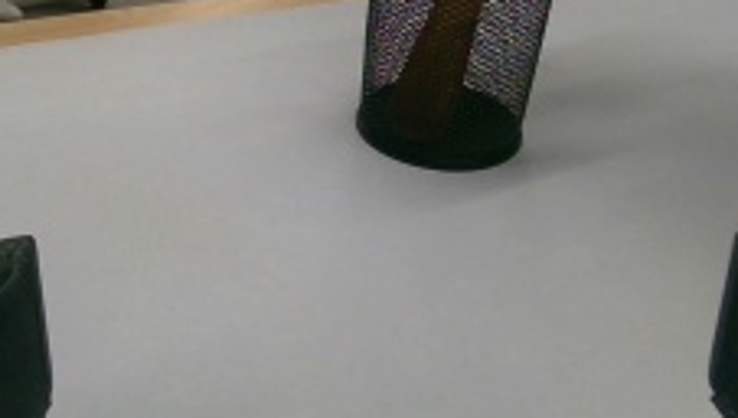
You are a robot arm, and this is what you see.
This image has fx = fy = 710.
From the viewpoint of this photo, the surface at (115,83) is 37.7 cm away.
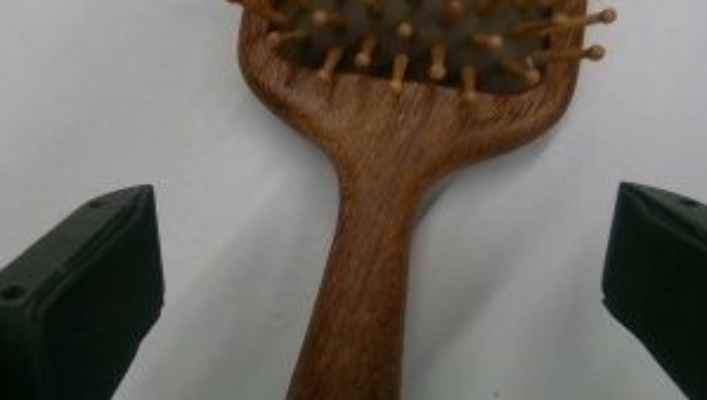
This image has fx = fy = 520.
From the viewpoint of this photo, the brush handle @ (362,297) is 11.1 cm away.
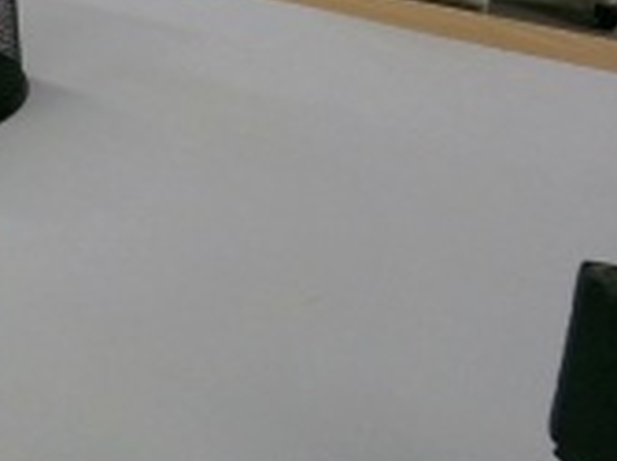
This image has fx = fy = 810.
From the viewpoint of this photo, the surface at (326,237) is 28.0 cm away.
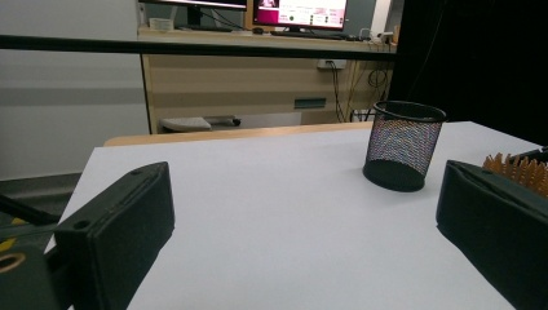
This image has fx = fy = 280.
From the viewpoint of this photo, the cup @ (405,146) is 34.3 cm away.
